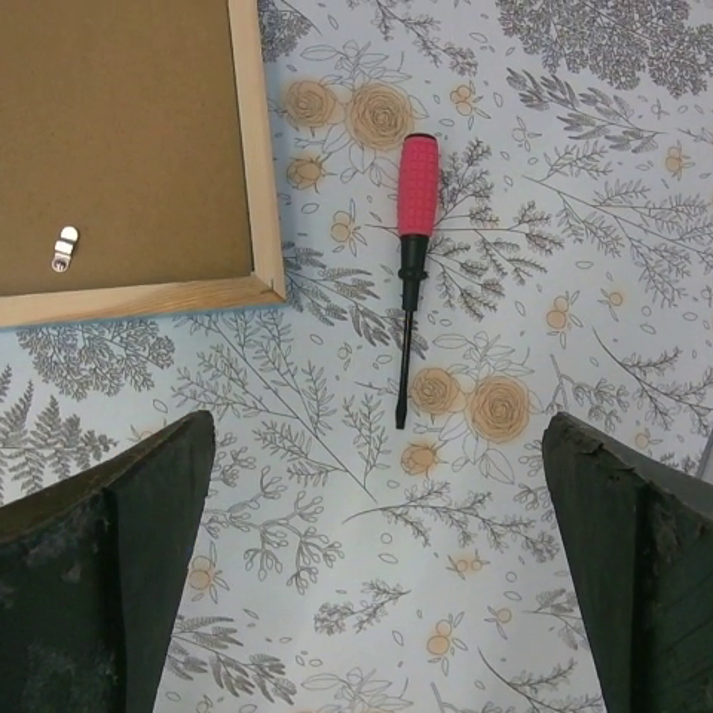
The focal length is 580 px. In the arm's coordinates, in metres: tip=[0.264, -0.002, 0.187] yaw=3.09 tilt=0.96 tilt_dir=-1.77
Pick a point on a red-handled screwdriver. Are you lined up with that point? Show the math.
Red-handled screwdriver: pixel (419, 184)
Going straight down, the gripper lands at: (315, 410)
Gap right in the picture ≈ 0.054 m
Gap up in the picture ≈ 0.121 m
Picture right, in the arm's axes = (cos(yaw), sin(yaw)) = (cos(3.09), sin(3.09)) = (-0.999, 0.052)
Picture up, in the arm's axes = (-sin(yaw), cos(yaw)) = (-0.052, -0.999)
Move = gap right × picture right + gap up × picture up = 0.054 × (-0.999, 0.052) + 0.121 × (-0.052, -0.999) = (-0.060, -0.118) m
New position = tip + move = (0.264, -0.002) + (-0.060, -0.118) = (0.204, -0.120) m
Distance to move = √((-0.060)² + (-0.118)²) = 0.132 m
Lined up (within 0.02 m)? 0.132 ≥ 0.02, so no
